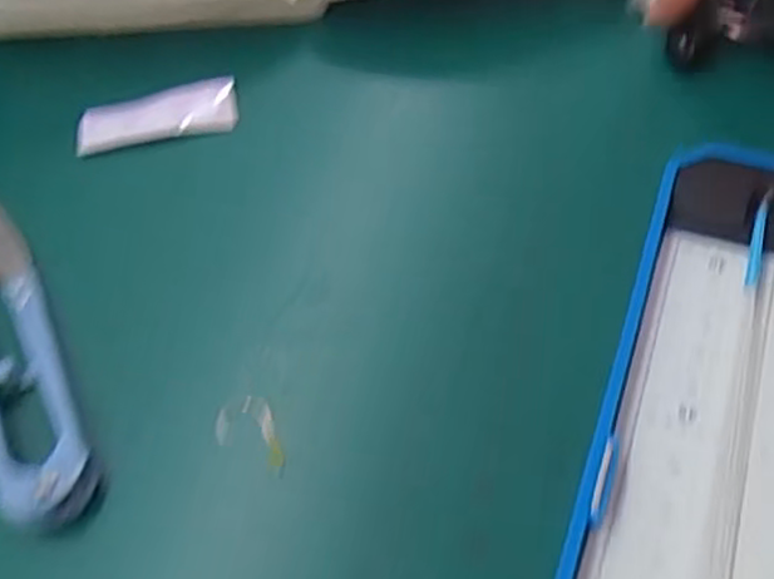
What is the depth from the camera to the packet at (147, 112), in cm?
26.9
